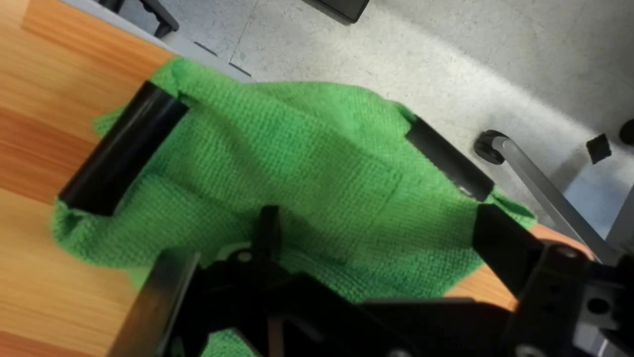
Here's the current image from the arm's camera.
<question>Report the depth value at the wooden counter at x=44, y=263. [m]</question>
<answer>About 0.174 meters.</answer>
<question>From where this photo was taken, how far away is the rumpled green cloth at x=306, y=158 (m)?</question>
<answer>About 0.160 meters.</answer>
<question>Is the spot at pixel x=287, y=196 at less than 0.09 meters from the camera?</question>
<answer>Nope.</answer>
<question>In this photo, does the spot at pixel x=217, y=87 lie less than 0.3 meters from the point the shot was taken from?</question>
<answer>Yep.</answer>
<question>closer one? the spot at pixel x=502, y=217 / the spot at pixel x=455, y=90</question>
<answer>The spot at pixel x=502, y=217.</answer>
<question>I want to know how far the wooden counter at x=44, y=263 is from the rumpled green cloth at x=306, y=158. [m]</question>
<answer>About 0.136 meters.</answer>
